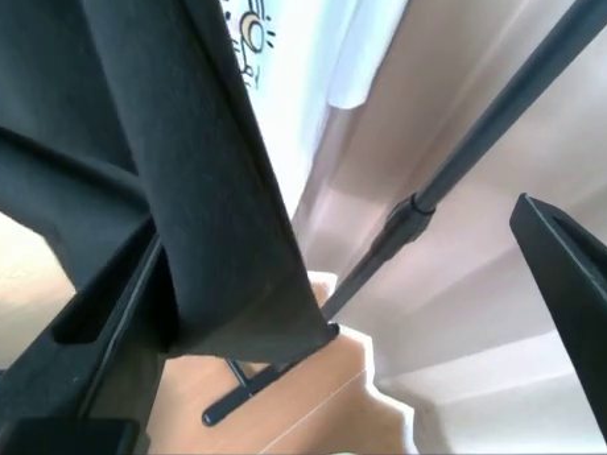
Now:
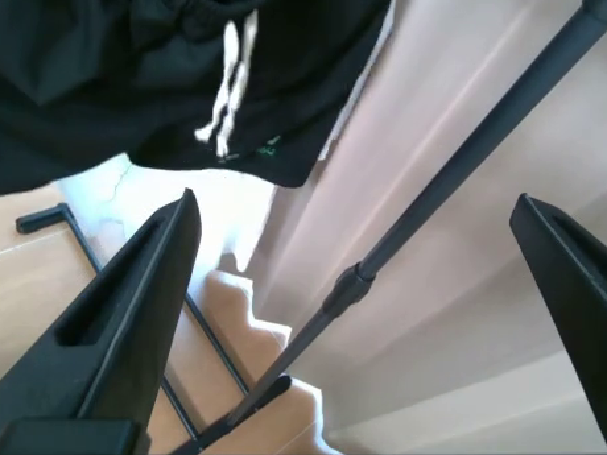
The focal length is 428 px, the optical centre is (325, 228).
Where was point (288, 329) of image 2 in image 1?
[333, 276]
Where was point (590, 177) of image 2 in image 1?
out of view
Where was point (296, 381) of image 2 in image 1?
[344, 329]
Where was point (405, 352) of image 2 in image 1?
[461, 300]
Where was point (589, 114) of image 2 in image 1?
out of view
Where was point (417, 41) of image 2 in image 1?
out of view
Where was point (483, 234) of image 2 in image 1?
[562, 161]
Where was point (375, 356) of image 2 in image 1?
[427, 305]
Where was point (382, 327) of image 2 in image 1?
[434, 274]
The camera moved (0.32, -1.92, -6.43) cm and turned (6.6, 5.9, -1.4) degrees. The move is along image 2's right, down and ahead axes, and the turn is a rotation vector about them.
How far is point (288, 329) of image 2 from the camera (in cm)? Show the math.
In image 1: (333, 276)
Lens distortion: small
Without the rotation = (333, 276) rotated by (-6.6, -5.9, 1.4) degrees = (287, 327)
Parallax in y = 327 - 329 = -2 px, too small to triangulate
Estimated depth ≈ 123.8 cm
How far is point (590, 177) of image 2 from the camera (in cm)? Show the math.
In image 1: out of view, so can't triangulate
Estimated depth ≈ 42.7 cm
